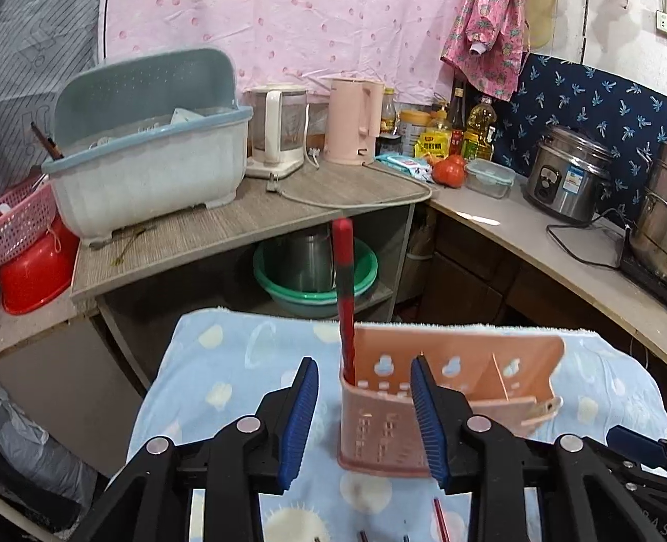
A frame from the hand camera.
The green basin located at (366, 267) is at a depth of 88 centimetres.
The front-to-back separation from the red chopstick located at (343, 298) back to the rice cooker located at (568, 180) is 52 centimetres.
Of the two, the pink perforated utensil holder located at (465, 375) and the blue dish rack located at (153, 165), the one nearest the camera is the pink perforated utensil holder.
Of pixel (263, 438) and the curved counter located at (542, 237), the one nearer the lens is pixel (263, 438).
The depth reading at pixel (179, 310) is 82 centimetres.
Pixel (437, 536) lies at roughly 20 centimetres from the camera.
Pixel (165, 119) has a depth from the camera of 59 centimetres.
